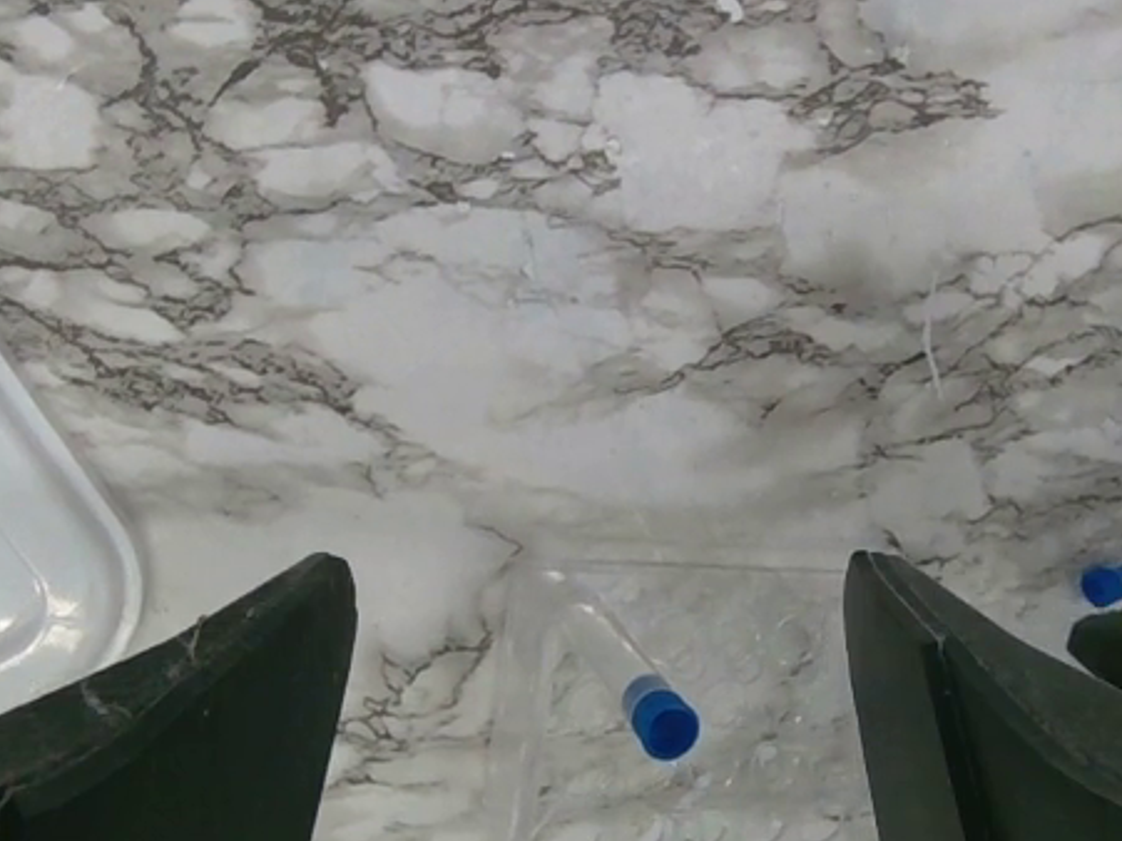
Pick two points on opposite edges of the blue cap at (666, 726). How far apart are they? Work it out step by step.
Real size: about 1.8 cm
Edge pixels: (635, 680), (684, 752)
Apparent size = sqrt((684 - 635)^2 + (752 - 680)^2) = 87 px
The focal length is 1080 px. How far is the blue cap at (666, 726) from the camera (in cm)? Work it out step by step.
Depth = focal length * real size / apparent size = 1080 * 1.8 / 87 = 22.3 cm
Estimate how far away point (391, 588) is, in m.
0.29
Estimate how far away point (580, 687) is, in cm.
31.6
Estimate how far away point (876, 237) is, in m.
0.32
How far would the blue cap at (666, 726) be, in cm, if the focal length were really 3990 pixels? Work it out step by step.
Depth = focal length * real size / apparent size = 3990 * 1.8 / 87 = 82.6 cm
